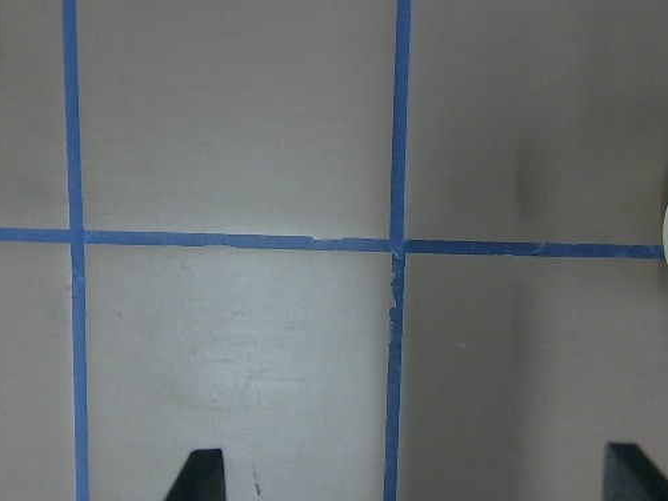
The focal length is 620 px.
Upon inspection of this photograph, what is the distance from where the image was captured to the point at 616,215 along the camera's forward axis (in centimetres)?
44.2

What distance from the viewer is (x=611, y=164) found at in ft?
1.44

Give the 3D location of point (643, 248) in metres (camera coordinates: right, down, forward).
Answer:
(0.227, -0.001, 0.444)

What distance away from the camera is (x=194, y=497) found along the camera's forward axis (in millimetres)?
125

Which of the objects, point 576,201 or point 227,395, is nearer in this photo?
point 576,201

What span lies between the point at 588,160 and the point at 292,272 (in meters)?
0.23

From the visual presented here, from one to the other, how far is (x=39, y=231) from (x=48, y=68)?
0.394 feet

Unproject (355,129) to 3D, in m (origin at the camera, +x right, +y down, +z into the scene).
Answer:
(0.016, -0.088, 0.448)

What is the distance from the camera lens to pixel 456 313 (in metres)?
0.46

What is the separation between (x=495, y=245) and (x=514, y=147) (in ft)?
0.24

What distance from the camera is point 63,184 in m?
0.47

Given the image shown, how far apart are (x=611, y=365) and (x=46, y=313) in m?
0.43

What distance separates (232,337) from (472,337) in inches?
7.14

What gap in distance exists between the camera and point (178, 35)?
0.45 meters

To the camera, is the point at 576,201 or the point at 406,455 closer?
the point at 576,201

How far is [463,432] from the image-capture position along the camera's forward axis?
473mm

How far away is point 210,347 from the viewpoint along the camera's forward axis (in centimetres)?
47.8

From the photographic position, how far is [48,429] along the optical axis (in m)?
0.50

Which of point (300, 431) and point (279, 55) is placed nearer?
point (279, 55)

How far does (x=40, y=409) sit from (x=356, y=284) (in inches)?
10.47

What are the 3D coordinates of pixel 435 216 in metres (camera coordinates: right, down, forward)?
(0.075, -0.025, 0.452)
